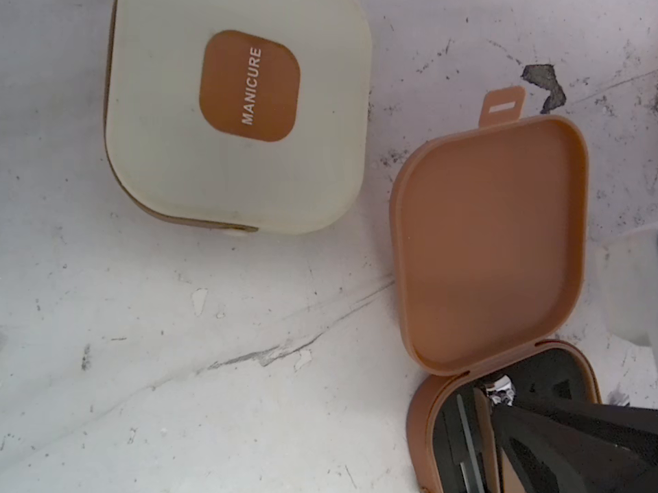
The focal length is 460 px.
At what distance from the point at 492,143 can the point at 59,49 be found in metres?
0.195

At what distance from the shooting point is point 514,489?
0.748 ft

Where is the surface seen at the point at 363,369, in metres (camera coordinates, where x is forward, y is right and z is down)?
(0.230, 0.018, 0.059)

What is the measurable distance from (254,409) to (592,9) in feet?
0.972

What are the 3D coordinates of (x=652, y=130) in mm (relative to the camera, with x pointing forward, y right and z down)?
(303, 208, -69)

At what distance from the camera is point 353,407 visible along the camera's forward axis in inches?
8.94

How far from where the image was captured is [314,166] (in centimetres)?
20.3

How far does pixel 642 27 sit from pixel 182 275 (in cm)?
31.7

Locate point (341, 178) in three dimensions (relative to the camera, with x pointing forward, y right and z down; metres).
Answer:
(0.206, 0.005, -0.027)

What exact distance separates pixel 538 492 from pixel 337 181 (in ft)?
0.486

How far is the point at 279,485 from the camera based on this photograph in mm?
213

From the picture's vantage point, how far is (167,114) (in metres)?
0.186

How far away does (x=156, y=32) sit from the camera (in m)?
0.187

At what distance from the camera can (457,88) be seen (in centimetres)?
26.0

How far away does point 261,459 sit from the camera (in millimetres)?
212

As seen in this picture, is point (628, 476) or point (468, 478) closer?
point (628, 476)

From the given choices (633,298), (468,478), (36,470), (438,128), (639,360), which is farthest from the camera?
(639,360)

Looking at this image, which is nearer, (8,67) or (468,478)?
(8,67)

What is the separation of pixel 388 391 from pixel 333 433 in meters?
0.034

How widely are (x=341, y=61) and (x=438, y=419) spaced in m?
0.164

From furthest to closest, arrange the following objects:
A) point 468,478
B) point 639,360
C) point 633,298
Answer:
point 639,360 → point 468,478 → point 633,298

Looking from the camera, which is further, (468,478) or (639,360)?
(639,360)

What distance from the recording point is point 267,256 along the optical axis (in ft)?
0.723
